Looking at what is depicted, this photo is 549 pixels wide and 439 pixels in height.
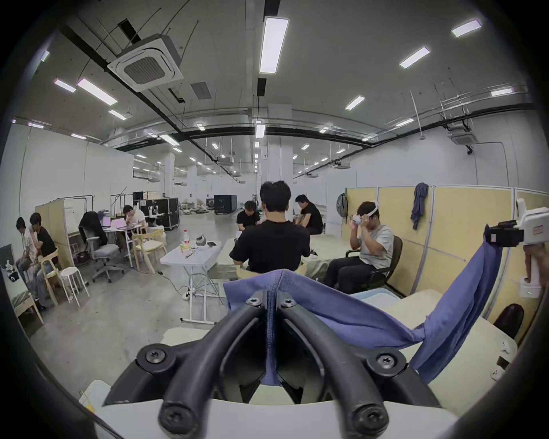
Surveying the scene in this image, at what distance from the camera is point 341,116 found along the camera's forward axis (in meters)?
6.354

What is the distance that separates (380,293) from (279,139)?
630.0 centimetres

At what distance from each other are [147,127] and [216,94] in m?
3.037

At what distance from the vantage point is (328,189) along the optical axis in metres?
3.690

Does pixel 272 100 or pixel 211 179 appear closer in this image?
pixel 272 100

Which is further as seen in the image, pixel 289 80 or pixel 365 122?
pixel 365 122

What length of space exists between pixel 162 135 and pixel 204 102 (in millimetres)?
2359

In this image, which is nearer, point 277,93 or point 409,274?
point 409,274

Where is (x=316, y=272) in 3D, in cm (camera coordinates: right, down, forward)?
(47.9, 59.3, 176.0)

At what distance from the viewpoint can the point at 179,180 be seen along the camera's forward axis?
753.3 centimetres

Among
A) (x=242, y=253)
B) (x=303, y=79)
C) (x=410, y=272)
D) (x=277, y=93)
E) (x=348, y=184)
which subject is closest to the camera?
(x=242, y=253)

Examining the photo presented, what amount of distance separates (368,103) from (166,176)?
9.451m

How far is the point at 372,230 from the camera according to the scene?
1.425 meters

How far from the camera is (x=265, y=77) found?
4.033m

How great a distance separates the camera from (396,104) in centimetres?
424.5

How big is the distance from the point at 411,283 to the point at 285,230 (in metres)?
1.719

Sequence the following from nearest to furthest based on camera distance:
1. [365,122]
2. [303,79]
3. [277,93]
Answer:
[303,79] < [277,93] < [365,122]

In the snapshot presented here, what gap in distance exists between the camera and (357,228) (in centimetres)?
153.5

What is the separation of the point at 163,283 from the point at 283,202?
217.0 centimetres

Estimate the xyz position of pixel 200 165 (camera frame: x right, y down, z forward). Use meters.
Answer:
(-3.982, -2.930, 7.853)

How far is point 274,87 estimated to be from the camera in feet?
15.213

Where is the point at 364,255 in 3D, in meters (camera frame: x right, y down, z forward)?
(0.916, 0.357, 1.473)

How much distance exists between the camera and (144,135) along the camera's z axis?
185.54 inches
